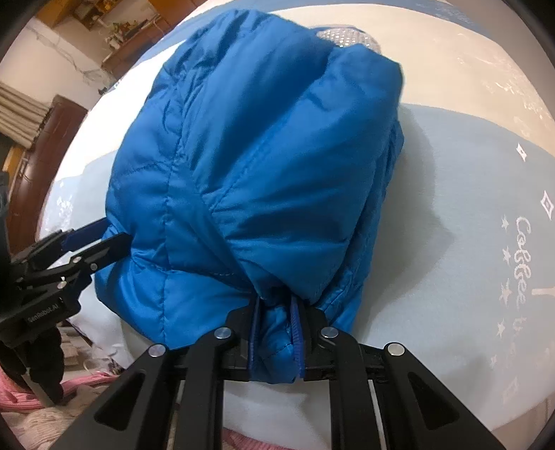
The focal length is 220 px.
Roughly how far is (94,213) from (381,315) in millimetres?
434

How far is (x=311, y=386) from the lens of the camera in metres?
0.126

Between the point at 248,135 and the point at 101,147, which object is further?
the point at 101,147

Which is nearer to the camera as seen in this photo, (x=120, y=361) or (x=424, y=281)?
(x=424, y=281)

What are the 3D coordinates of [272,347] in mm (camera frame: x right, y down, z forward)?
(-3, 61, 97)

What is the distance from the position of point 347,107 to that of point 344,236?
0.056m

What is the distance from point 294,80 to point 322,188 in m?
0.051

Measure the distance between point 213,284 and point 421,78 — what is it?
28.3 centimetres

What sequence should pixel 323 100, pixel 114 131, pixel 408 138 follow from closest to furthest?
pixel 323 100 → pixel 408 138 → pixel 114 131

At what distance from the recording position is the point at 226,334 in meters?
0.073

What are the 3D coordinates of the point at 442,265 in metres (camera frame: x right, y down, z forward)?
(0.120, 0.028, 0.124)

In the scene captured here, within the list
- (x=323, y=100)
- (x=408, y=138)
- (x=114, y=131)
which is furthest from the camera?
(x=114, y=131)

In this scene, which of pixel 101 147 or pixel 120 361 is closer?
pixel 120 361

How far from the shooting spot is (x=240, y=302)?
112mm

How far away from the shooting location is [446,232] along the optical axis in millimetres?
127

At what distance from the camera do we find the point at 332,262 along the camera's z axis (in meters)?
0.097

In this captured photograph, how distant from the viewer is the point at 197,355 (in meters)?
0.061

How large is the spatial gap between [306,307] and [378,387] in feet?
0.168

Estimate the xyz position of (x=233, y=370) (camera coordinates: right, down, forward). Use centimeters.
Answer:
(-1.5, 4.9, 6.1)

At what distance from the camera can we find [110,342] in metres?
0.190

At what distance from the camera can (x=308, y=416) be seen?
120mm

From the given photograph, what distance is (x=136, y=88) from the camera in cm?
36.2

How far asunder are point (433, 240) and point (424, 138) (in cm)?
9.1
